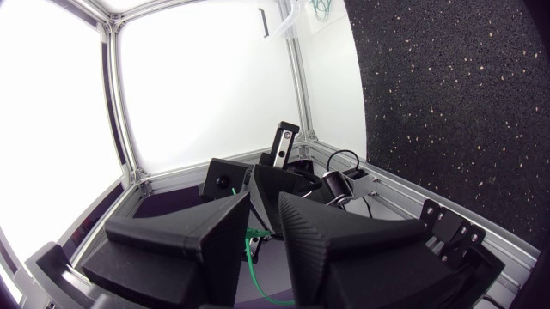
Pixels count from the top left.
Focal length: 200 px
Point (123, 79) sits six hundred one millimetres from the camera.
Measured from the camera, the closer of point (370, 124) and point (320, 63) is point (370, 124).
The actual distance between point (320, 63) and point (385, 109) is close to three hundred twenty-five millimetres.
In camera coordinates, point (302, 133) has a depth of eight hundred fifteen millimetres.
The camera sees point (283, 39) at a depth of seven hundred thirty-three millimetres.
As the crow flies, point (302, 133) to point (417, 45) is six hundred three millimetres.
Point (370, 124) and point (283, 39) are five hundred twenty-three millimetres apart.
